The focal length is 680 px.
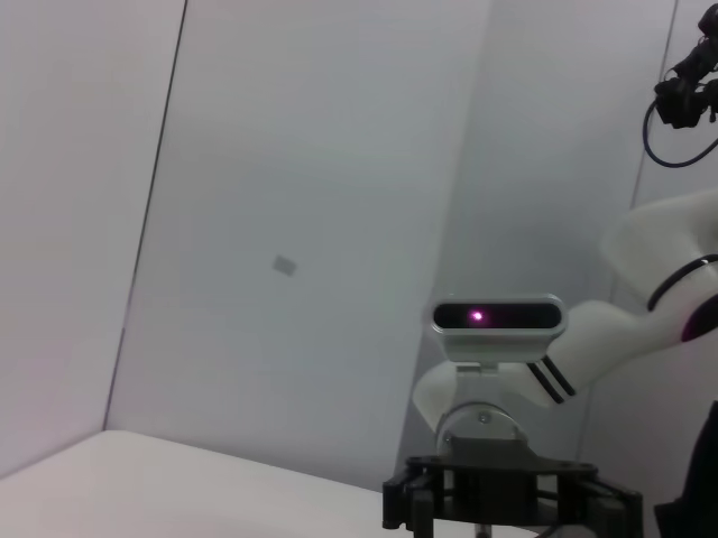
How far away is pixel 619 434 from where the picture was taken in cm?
134.1

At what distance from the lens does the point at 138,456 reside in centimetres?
85.0

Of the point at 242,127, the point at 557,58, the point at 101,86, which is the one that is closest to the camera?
the point at 101,86

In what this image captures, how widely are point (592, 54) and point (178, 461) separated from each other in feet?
3.097

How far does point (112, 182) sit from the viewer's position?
0.737 m

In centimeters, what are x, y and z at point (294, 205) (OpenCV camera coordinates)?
(-7.1, -8.3, 85.4)

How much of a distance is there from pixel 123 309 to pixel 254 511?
0.960 ft

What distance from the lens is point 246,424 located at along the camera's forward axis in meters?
0.904

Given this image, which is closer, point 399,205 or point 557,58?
point 399,205

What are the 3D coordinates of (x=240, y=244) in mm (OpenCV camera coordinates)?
(-140, -34, 861)

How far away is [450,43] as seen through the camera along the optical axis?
82.7 cm

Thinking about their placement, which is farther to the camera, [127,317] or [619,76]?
[619,76]

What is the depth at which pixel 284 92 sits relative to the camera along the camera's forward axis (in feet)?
2.709

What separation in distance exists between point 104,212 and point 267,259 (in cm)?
20.9

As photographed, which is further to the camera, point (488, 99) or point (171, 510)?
point (488, 99)

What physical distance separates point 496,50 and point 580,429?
2.399ft

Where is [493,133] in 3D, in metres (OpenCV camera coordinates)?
(0.249, -0.244, 1.207)

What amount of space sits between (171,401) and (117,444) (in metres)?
0.082

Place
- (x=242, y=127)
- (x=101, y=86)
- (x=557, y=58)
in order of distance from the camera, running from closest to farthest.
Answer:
(x=101, y=86) < (x=242, y=127) < (x=557, y=58)

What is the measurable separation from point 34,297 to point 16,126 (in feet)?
0.573

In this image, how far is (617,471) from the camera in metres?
1.353

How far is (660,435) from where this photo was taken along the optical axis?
4.411 ft

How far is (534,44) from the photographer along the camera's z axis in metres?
1.189
